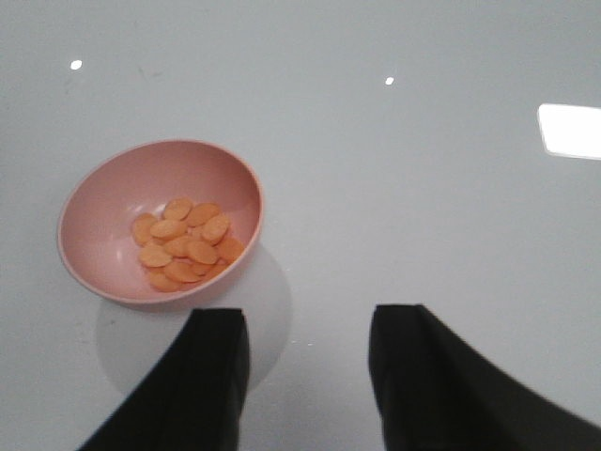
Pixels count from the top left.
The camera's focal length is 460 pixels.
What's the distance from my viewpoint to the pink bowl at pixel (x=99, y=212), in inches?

13.0 inches.

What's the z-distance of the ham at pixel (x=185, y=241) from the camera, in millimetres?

335 millimetres.

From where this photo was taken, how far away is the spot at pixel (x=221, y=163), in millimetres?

344 millimetres.

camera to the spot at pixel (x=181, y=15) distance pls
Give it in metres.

0.551 metres.

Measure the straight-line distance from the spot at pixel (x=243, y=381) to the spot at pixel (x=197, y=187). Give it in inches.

10.8 inches.

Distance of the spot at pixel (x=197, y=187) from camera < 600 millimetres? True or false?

True.

